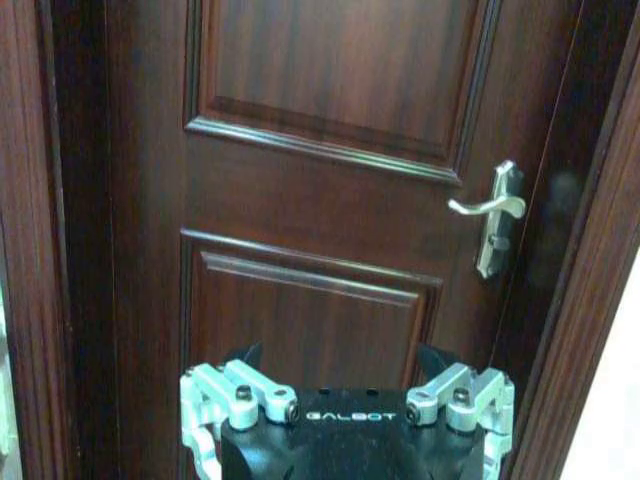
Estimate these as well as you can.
Tell me the distance between the camera and the dark wooden door located at (x=330, y=180).
Answer: 528 mm
Which of the surface at (x=531, y=184) or the surface at (x=37, y=73) is the shorter distance from the camera?
Answer: the surface at (x=37, y=73)
Report the depth value at the surface at (x=590, y=204).
Answer: 423 mm
